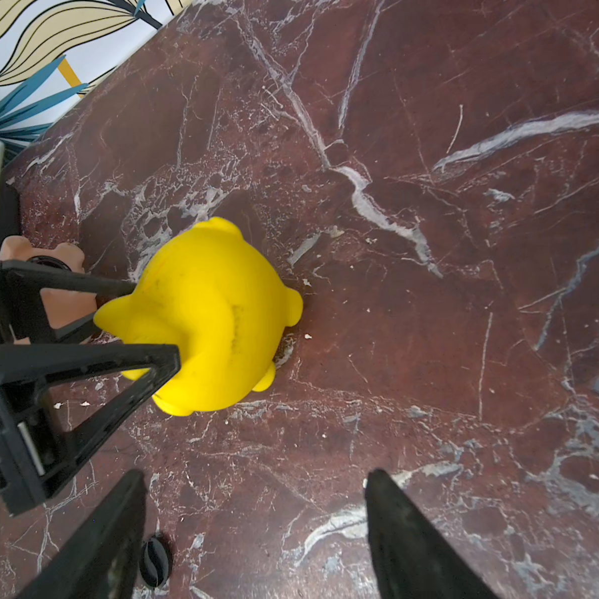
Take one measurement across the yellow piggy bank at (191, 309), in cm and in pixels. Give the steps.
True span ≈ 12.7 cm
Endpoints: (148, 263), (265, 389)
Apparent span = √((265 - 148)² + (389 - 263)²) = 172 px
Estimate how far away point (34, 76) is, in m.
0.495
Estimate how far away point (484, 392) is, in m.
0.203
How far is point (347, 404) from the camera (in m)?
0.240
